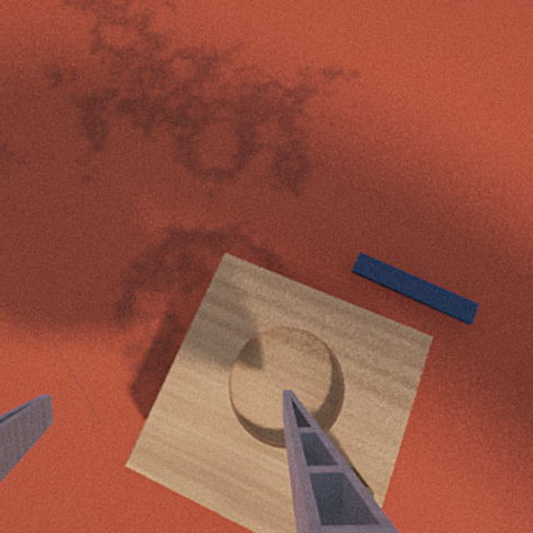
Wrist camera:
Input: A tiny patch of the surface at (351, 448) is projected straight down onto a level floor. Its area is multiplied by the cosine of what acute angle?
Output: Approx. 0 degrees
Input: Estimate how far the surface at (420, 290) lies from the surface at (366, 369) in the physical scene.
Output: Approx. 6.2 cm
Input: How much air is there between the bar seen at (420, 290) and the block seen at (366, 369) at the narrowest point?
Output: Approx. 2.2 cm
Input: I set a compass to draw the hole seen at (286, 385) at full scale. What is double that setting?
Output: Approx. 4.3 cm
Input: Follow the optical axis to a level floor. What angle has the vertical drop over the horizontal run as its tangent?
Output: Approx. 75 degrees
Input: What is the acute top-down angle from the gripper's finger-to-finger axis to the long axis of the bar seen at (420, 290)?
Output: Approx. 27 degrees
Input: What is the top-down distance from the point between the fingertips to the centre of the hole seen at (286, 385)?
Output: Approx. 3.9 cm
